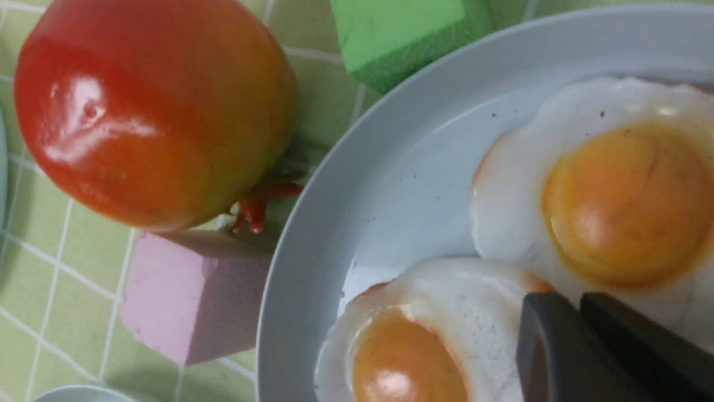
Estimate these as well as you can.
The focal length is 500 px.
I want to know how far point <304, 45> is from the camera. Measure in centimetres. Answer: Close to 19.1 cm.
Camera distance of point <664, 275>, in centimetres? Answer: Roughly 12.3 cm.
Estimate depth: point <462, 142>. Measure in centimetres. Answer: Depth: 15.5 cm.
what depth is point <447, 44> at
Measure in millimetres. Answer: About 136 mm.
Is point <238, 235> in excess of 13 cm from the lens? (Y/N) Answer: Y
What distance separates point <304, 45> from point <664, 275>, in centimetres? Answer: That's roughly 14.1 cm.
